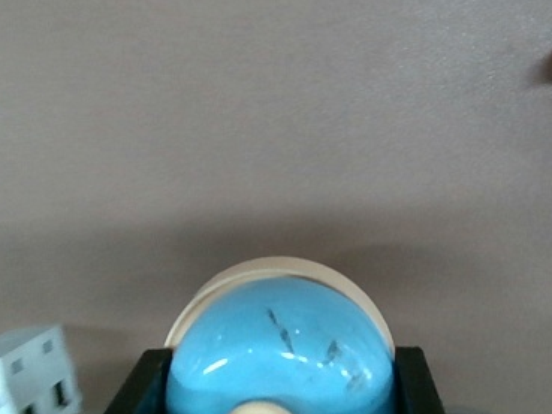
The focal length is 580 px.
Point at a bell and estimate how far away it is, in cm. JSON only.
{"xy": [278, 408], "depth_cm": 12.4}
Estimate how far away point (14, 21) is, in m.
0.201
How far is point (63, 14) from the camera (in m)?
0.199
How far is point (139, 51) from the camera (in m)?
0.198
